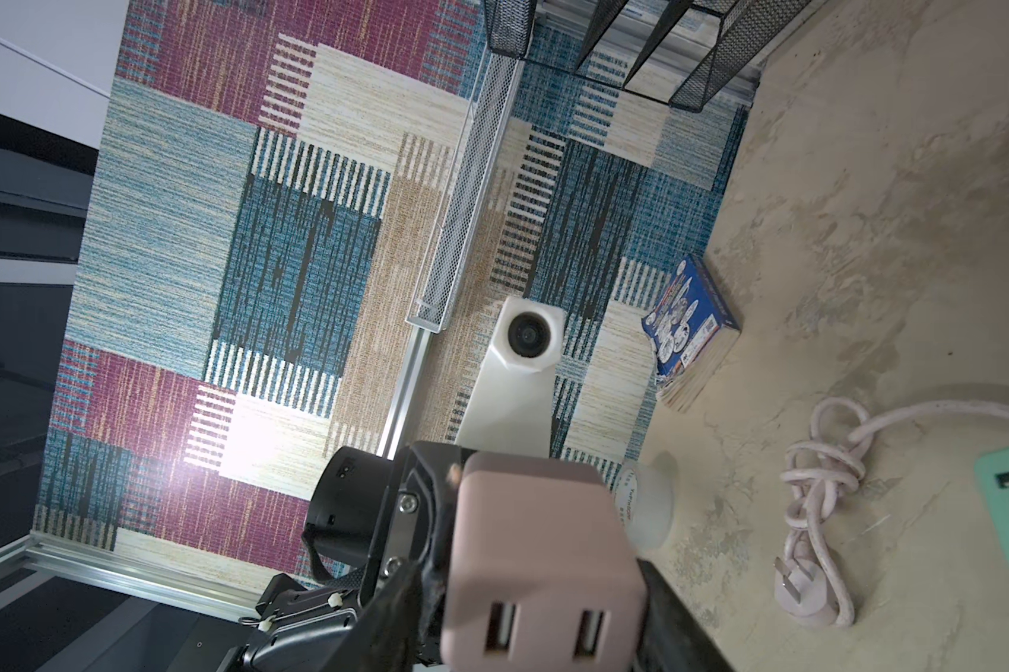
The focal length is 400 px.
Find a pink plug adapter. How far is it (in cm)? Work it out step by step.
Position in the image: (545, 604)
Edge pixels: (450, 559), (643, 582)
Apparent size = √((643 - 450)² + (582 - 559)²) = 194 px
Real size ≈ 3.9 cm
Distance from the camera = focal length × real size / apparent size = 400 × 3.9 / 194 = 8.0 cm
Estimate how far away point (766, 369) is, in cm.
39.6
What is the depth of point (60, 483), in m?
0.669
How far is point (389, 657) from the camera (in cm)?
7.1
